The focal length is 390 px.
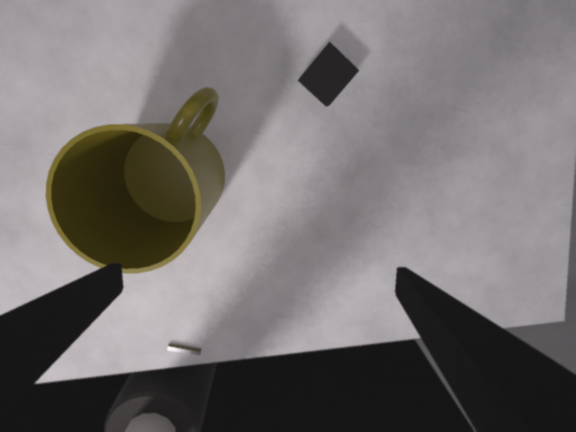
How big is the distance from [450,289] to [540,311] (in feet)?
0.310

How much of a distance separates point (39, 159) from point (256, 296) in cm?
22.0

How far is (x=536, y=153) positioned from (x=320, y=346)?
0.262 m

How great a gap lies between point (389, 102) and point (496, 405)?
29.0cm

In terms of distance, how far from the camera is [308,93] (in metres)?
0.322

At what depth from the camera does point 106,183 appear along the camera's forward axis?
0.293m

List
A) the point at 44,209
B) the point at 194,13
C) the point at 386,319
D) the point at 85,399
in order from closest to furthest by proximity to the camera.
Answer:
1. the point at 194,13
2. the point at 44,209
3. the point at 386,319
4. the point at 85,399

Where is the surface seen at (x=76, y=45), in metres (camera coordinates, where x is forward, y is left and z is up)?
(0.307, 0.166, 0.134)

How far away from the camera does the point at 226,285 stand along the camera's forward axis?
1.179 ft

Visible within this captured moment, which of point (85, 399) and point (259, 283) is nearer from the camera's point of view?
point (259, 283)

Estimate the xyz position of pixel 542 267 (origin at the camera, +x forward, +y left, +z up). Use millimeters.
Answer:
(367, -239, -49)

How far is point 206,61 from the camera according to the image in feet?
1.027

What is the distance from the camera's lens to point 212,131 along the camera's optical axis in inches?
12.85

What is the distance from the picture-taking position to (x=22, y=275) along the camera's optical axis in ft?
1.148

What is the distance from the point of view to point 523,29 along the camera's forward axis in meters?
0.316

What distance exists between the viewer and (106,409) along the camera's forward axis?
0.797 meters

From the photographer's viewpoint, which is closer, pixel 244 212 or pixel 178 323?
pixel 244 212
